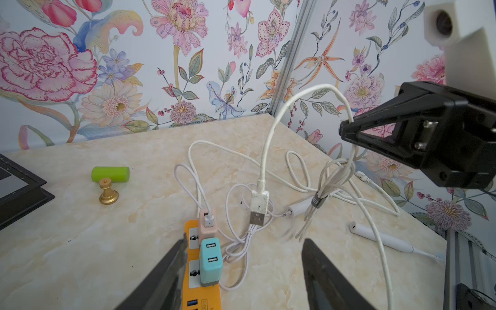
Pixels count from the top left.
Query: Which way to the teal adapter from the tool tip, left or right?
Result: left
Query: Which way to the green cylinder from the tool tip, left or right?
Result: left
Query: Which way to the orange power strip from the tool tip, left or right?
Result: left
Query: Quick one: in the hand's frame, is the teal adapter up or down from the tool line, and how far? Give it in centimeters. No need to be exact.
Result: down 13
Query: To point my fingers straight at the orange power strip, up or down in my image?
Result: down
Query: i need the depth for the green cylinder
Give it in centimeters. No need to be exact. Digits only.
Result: 35
